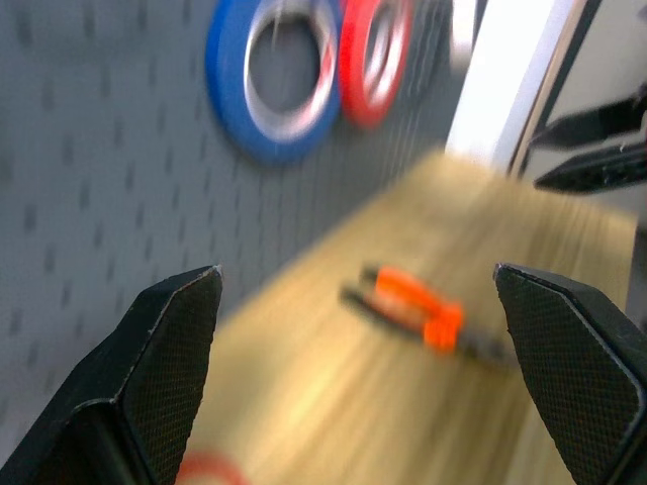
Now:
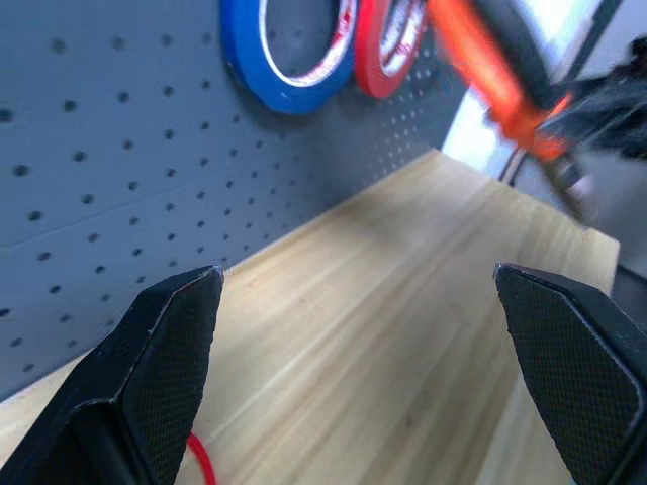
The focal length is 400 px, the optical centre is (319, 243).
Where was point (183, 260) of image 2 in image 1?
hidden
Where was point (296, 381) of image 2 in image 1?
[322, 408]
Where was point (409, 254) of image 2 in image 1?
[419, 266]
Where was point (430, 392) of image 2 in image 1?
[451, 403]
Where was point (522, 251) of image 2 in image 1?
[533, 246]
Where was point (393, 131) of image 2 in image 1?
[390, 146]
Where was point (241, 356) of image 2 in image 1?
[267, 390]
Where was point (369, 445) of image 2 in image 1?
[397, 462]
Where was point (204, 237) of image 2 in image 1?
hidden
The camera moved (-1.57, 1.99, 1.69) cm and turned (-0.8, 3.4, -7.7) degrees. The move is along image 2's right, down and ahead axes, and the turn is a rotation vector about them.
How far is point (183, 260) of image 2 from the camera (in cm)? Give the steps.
Same point in image 1: hidden, so can't triangulate
Estimated depth ≈ 31.5 cm
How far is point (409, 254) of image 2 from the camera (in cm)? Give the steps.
Same point in image 1: (419, 266)
Lens distortion: small
With the camera's turn undone = (419, 266) rotated by (0.8, -3.4, 7.7) degrees = (391, 272)
Parallax in x = 391 - 409 = -18 px
Pixels from centre = 391 - 319 = 72 px
Depth = (focal length × move right - pixels from centre × move ahead) / parallax = (400 × (-1.57) - 72 × 1.69) / (-18) = (-628 - 121.68) / (-18) = -749.68 / (-18) = 41.6 cm
